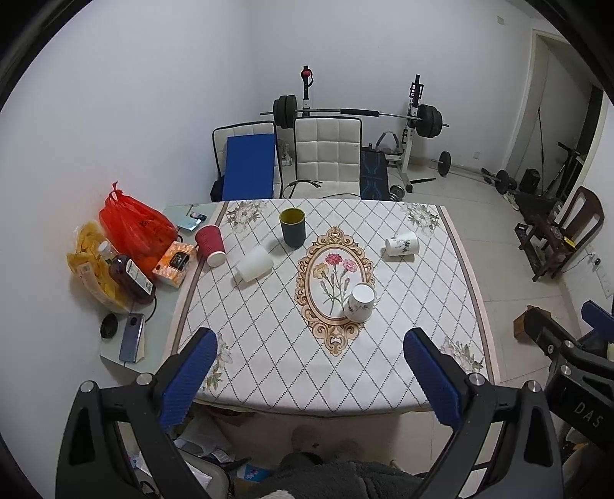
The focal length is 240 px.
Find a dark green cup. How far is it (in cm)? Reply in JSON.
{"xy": [292, 227], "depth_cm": 69.0}
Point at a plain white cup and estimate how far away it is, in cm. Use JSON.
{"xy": [254, 263], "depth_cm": 65.8}
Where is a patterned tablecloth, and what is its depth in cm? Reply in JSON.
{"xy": [422, 299], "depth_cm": 62.3}
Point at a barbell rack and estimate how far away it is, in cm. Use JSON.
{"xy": [408, 142], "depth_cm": 209.9}
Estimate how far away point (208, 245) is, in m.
0.700
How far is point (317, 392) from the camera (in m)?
0.487
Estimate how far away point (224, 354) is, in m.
0.549
